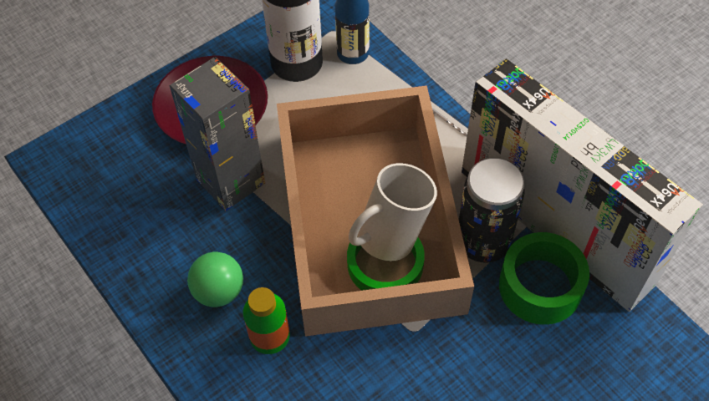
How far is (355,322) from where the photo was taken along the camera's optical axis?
1092mm

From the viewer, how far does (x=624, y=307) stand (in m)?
1.118

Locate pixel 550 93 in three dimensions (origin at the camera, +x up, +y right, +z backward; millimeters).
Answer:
(123, 226, -1058)

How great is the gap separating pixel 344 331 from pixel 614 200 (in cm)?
35.3

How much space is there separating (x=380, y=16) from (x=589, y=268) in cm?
147.4

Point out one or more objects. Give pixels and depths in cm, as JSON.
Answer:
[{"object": "box", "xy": [580, 182], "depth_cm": 102.9}]

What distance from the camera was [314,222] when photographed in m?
1.188

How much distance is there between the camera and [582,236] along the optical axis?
1094 mm

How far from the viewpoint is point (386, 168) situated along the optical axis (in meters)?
1.075

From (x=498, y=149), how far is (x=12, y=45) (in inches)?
67.13

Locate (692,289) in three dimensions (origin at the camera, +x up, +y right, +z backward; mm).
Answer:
(-194, 737, -2000)

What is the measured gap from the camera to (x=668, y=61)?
234.4 cm

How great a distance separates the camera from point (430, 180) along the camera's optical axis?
3.545ft

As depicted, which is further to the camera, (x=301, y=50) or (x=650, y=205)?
(x=301, y=50)

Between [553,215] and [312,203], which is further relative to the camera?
[312,203]

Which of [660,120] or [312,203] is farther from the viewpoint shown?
[660,120]

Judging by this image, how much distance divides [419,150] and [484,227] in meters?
0.204

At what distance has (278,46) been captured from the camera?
126.1 cm
